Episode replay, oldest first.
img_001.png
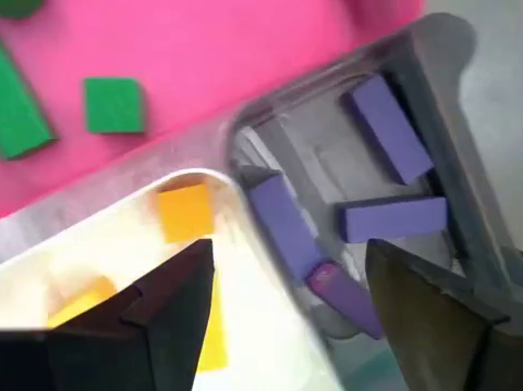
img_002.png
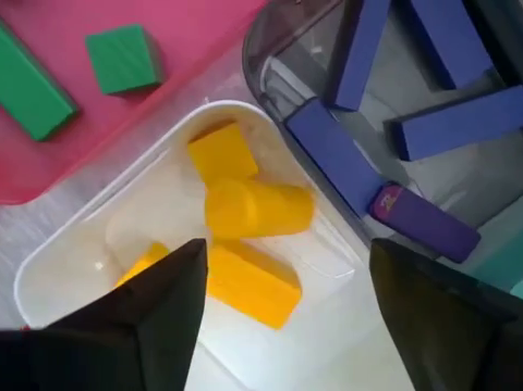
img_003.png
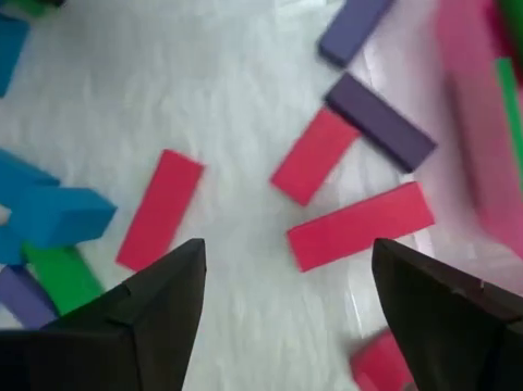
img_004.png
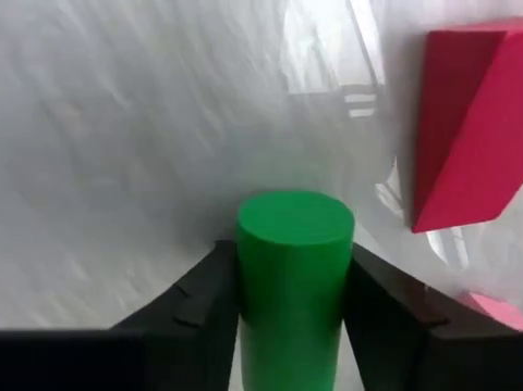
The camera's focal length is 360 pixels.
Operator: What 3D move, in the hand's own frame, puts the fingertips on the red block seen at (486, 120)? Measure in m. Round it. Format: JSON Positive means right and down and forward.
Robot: {"right_m": 0.04, "down_m": -0.04, "forward_m": -0.01}
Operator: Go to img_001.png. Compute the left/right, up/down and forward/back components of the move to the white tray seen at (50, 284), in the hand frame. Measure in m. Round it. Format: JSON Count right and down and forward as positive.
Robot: {"right_m": -0.14, "down_m": 0.08, "forward_m": 0.09}
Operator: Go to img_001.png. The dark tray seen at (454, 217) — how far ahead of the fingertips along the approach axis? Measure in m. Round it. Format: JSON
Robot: {"value_m": 0.14}
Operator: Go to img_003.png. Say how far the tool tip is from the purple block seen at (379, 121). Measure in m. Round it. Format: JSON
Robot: {"value_m": 0.15}
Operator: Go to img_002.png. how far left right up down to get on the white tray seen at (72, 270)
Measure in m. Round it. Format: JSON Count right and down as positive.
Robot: {"right_m": -0.11, "down_m": 0.05}
